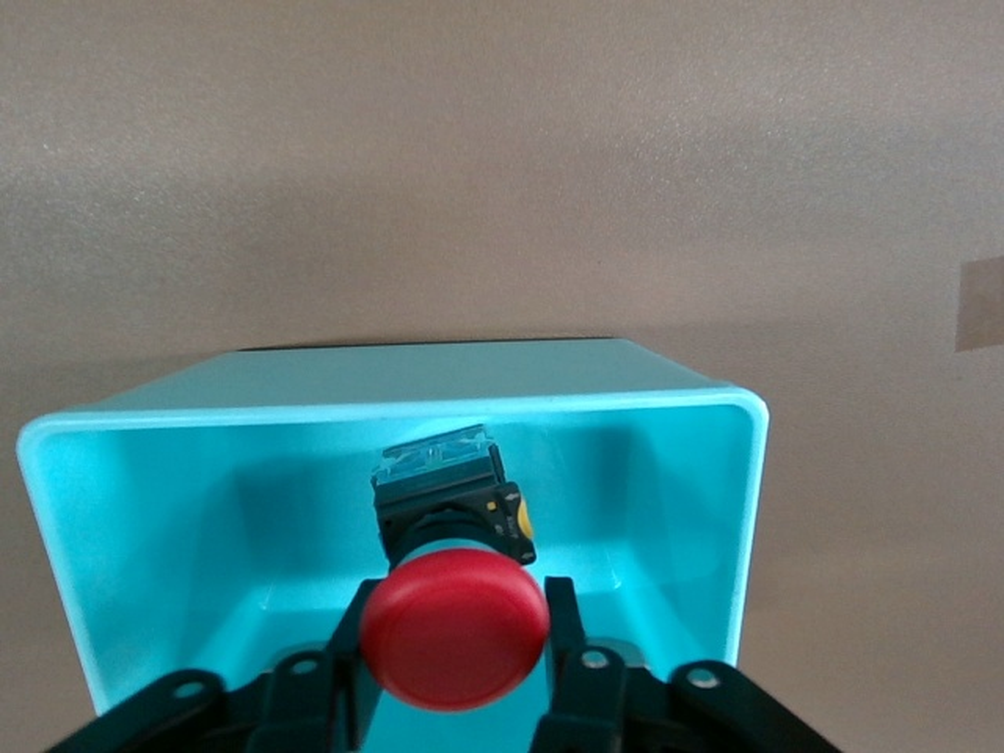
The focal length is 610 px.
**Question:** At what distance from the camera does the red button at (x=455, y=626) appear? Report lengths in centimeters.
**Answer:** Around 12.1cm

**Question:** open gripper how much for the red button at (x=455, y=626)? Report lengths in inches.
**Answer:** Around 1.5in

